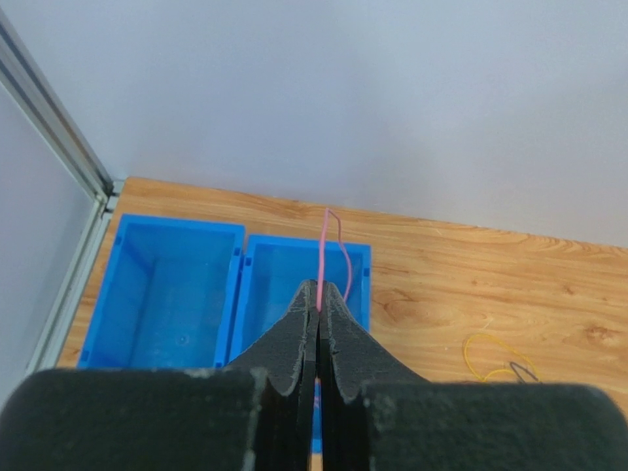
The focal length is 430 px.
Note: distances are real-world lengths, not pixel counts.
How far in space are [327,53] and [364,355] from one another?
39.4cm

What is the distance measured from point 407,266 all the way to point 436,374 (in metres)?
0.160

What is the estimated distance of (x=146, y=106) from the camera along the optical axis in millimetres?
525

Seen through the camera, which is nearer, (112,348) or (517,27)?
(517,27)

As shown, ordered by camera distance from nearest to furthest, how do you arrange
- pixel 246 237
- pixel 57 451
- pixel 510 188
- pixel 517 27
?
1. pixel 57 451
2. pixel 517 27
3. pixel 510 188
4. pixel 246 237

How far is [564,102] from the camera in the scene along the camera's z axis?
435 mm

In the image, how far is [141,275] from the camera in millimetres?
576

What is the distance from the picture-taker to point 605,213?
602 millimetres

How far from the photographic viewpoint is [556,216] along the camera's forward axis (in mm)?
625

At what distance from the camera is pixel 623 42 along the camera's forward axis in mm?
368

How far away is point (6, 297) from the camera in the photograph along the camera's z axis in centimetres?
52.8

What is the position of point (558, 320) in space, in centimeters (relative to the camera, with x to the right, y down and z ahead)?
(36.4, 12.7, 61.8)

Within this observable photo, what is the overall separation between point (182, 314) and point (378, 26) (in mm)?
430

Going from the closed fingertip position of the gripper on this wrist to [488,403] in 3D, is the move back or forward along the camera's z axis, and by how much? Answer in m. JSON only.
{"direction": "back", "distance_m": 0.118}

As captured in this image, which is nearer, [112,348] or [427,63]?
[427,63]

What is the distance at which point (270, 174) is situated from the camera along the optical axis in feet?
2.045

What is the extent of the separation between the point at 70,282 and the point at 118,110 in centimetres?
27.9

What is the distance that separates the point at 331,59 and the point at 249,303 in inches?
11.39

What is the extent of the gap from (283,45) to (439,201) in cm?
33.3

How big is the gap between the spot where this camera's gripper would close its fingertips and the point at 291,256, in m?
0.397

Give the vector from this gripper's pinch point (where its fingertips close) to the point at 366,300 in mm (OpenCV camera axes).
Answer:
(60, 56, 347)

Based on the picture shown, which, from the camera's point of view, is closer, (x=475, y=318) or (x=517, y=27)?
(x=517, y=27)

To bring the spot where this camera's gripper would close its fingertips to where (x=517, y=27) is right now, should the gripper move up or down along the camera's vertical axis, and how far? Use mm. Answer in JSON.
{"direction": "up", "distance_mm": 204}

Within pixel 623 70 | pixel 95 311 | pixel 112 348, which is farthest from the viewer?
pixel 112 348

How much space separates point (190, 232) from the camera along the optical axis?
1.746 ft

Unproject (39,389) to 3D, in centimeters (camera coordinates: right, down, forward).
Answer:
(-2.1, 1.2, 3.2)

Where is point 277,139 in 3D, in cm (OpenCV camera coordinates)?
(-4.7, -12.3, 54.9)
